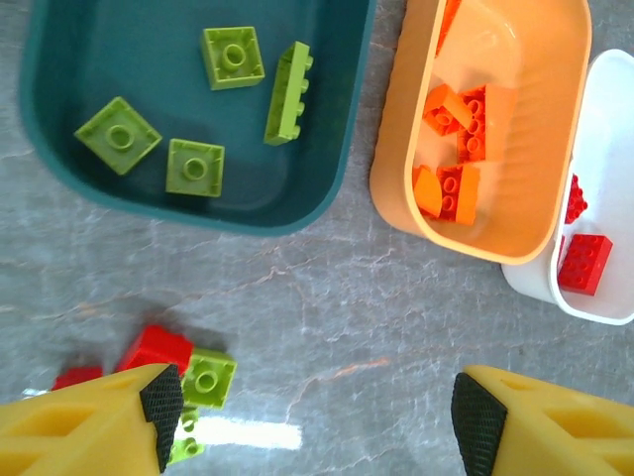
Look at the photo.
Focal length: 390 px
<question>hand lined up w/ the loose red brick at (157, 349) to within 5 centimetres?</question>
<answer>no</answer>
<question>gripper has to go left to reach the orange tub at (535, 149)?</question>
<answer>no</answer>
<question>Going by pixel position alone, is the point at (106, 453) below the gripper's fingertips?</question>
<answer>Yes.</answer>
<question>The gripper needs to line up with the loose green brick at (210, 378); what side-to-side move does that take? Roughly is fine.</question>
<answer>That's 7 centimetres left.</answer>
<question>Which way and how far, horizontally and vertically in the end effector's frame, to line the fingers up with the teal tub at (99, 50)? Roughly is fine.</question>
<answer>It's 13 centimetres left and 7 centimetres up in the gripper's frame.</answer>
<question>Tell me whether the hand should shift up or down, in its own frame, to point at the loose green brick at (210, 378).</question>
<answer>Move down.</answer>
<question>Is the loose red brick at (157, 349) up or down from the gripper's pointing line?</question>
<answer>Shift down.</answer>
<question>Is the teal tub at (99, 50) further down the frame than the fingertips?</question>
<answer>No.</answer>
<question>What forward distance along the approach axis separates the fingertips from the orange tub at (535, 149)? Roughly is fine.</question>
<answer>The orange tub at (535, 149): 28 centimetres.</answer>
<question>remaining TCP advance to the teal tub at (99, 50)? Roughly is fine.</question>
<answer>About 18 centimetres.</answer>
